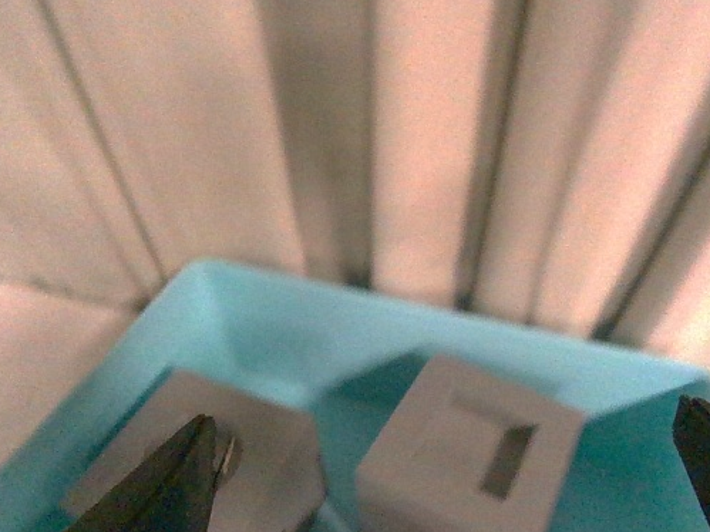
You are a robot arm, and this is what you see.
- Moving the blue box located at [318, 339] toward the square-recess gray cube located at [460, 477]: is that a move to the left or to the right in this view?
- Right
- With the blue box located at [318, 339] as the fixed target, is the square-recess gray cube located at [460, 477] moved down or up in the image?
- Up
